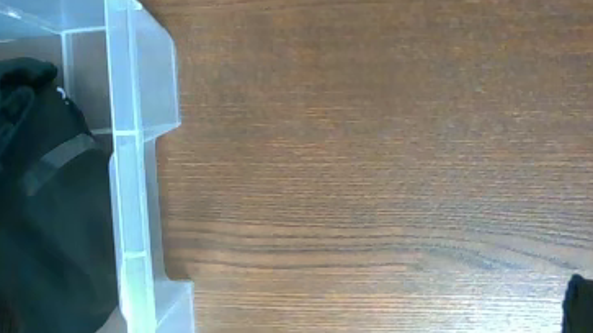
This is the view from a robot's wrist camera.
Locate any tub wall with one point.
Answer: (123, 159)
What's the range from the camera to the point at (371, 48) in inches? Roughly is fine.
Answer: The distance between the camera and the point at (371, 48) comes out to 13 in.
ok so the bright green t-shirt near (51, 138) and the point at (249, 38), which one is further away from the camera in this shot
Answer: I can't see the bright green t-shirt here.
